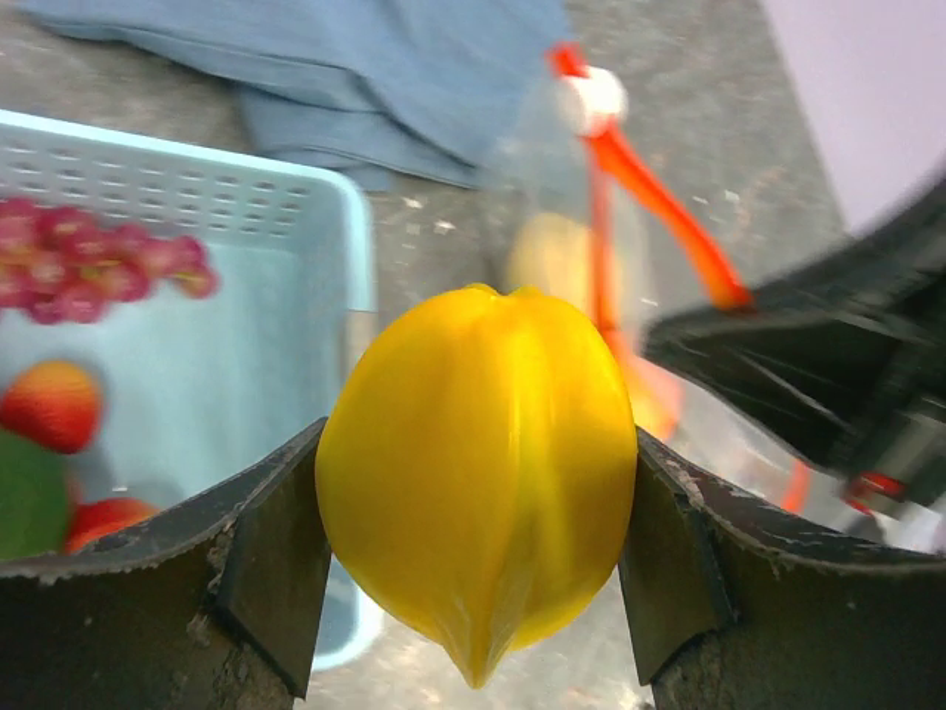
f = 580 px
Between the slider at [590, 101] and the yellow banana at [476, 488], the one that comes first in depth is the yellow banana.
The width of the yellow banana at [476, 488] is 6.2 centimetres.
